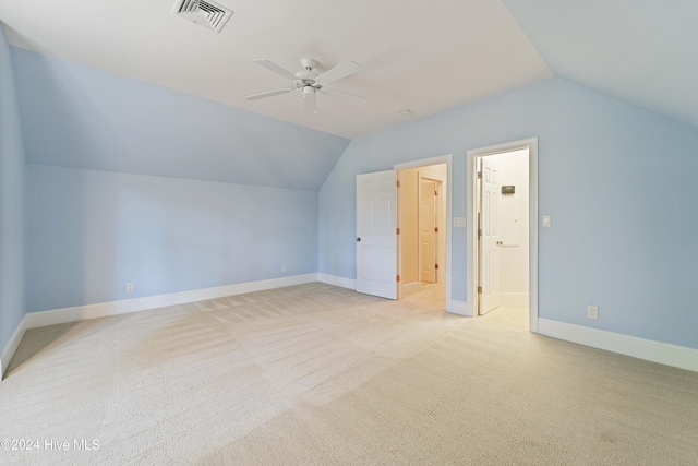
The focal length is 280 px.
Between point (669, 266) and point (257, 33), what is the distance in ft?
13.5

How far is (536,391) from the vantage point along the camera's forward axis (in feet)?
6.89

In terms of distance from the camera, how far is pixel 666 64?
6.12 feet

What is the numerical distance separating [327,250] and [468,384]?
4206 mm

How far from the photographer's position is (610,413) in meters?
1.85

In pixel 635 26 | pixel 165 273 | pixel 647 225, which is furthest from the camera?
pixel 165 273

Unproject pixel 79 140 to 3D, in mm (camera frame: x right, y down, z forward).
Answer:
(-3330, -1144, 3426)

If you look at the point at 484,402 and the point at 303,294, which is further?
the point at 303,294

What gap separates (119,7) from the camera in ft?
6.58

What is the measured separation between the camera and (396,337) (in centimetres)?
310

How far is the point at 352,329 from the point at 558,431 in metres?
2.07

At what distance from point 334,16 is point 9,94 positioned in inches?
120

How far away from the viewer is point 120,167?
3951 millimetres

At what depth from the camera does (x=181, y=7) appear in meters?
1.96

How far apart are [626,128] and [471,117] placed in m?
1.54

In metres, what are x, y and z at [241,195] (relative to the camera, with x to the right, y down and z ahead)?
(-2.02, -0.70, 5.21)

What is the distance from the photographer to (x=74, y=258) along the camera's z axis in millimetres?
3705

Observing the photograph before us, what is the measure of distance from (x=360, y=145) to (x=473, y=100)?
7.06ft

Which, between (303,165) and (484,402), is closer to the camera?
(484,402)

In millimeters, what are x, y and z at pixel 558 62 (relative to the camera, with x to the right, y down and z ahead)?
(1956, -1585, 2588)

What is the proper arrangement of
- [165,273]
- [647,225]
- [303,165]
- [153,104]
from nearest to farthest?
1. [647,225]
2. [153,104]
3. [165,273]
4. [303,165]

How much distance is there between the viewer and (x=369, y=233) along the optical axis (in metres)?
4.99

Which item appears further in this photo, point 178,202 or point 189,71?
point 178,202
